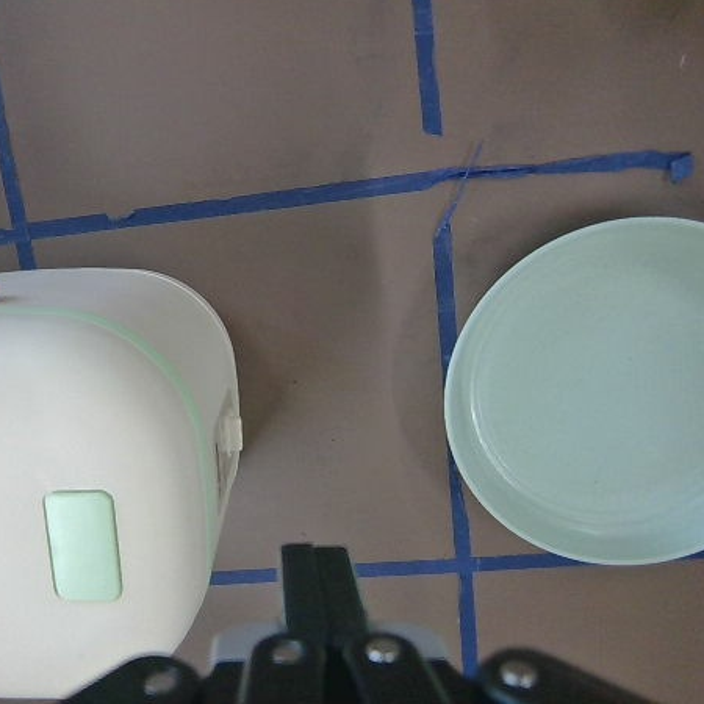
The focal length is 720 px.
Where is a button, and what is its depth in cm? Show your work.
Location: (80, 520)
Edge pixels: (49, 549), (115, 542)
Apparent size = √((115 - 49)² + (549 - 542)²) = 66 px
Real size ≈ 2.5 cm
Distance = focal length · real size / apparent size = 720 · 2.5 / 66 = 27.3 cm
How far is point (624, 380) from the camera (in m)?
0.409
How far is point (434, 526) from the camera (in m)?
0.449
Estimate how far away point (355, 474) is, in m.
0.446
